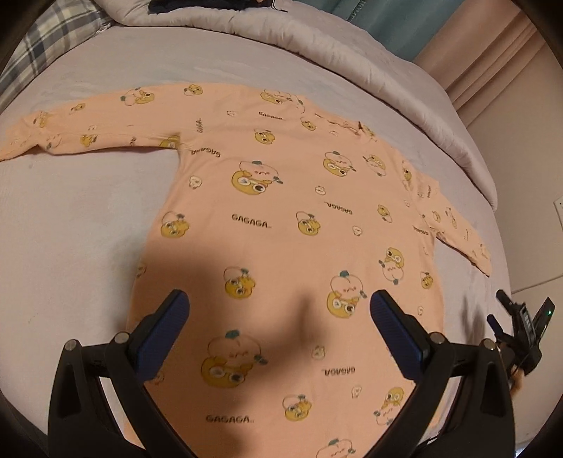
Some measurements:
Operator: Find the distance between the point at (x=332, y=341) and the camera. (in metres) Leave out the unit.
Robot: 0.154
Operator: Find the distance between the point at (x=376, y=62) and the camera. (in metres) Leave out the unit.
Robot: 0.465
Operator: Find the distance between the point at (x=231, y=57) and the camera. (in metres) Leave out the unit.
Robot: 0.287
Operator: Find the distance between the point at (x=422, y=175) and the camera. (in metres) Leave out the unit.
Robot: 0.344
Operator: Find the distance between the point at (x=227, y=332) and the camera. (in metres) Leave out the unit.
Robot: 0.132
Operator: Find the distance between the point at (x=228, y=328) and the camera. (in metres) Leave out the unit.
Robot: 0.134
